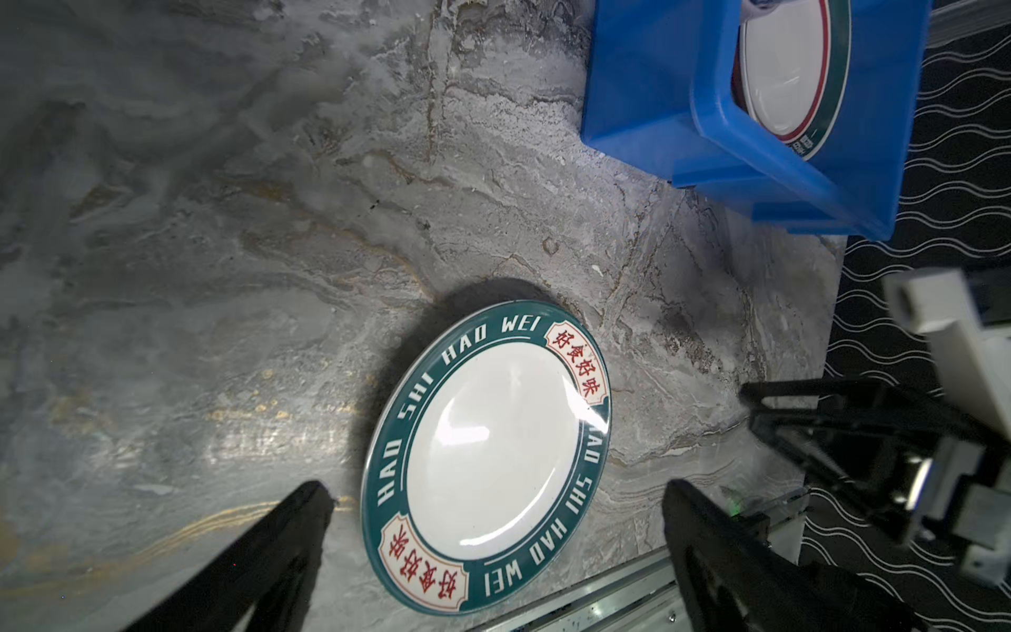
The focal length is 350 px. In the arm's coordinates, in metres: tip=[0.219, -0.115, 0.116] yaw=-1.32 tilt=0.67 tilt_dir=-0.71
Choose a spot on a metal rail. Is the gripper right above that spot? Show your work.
Metal rail: at (602, 597)
Where the gripper would land: (389, 391)
Gap right in the picture ≈ 0.188 m
Gap up in the picture ≈ -0.225 m
Picture right, in the arm's axes = (cos(yaw), sin(yaw)) = (cos(-1.32), sin(-1.32)) = (0.248, -0.969)
Picture up, in the arm's axes = (-sin(yaw), cos(yaw)) = (0.969, 0.248)
Move = gap right × picture right + gap up × picture up = 0.188 × (0.248, -0.969) + (-0.225) × (0.969, 0.248) = (-0.171, -0.238) m
Target = tip + move = (0.219, -0.115) + (-0.171, -0.238) = (0.048, -0.353) m
Length of the move = √((-0.171)² + (-0.238)²) = 0.293 m
Lined up (within 0.02 m)? 0.293 ≥ 0.02, so no
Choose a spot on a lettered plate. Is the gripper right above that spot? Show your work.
Lettered plate: at (487, 438)
Where the gripper would land: (389, 391)
Gap right in the picture ≈ 0.061 m
Gap up in the picture ≈ -0.044 m
Picture right, in the arm's axes = (cos(yaw), sin(yaw)) = (cos(-1.32), sin(-1.32)) = (0.248, -0.969)
Picture up, in the arm's axes = (-sin(yaw), cos(yaw)) = (0.969, 0.248)
Move = gap right × picture right + gap up × picture up = 0.061 × (0.248, -0.969) + (-0.044) × (0.969, 0.248) = (-0.028, -0.070) m
Target = tip + move = (0.219, -0.115) + (-0.028, -0.070) = (0.191, -0.185) m
Length of the move = √((-0.028)² + (-0.070)²) = 0.075 m
Lined up (within 0.02 m)? 0.075 ≥ 0.02, so no
